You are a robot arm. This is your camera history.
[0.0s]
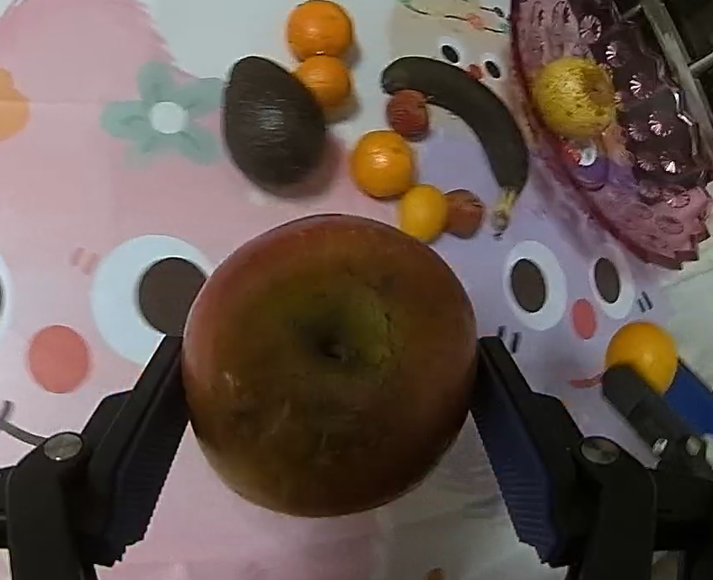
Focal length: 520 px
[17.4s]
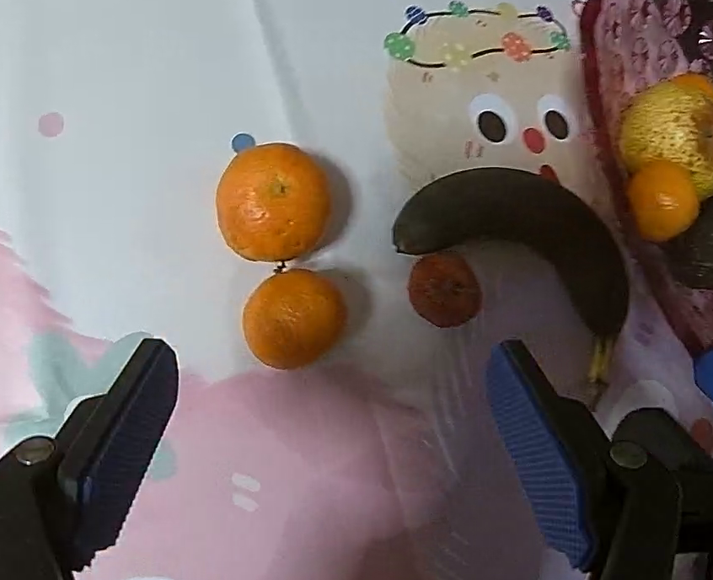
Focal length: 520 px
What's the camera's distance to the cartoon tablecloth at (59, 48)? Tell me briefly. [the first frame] Looks like 246 mm.
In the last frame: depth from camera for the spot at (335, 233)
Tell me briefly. About 222 mm from the camera.
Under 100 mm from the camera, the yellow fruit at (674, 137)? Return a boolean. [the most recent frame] false
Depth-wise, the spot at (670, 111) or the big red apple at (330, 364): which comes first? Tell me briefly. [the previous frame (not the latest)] Closer: the big red apple at (330, 364)
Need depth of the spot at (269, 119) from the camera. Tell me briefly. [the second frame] Around 221 mm.
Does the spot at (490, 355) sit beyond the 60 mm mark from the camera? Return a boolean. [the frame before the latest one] true
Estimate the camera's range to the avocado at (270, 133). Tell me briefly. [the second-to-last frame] About 247 mm.
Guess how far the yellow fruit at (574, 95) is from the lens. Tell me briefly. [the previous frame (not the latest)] It's 363 mm away.
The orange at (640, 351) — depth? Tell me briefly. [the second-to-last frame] It's 186 mm away.
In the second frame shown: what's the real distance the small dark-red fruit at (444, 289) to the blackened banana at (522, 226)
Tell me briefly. Around 52 mm, point to point.
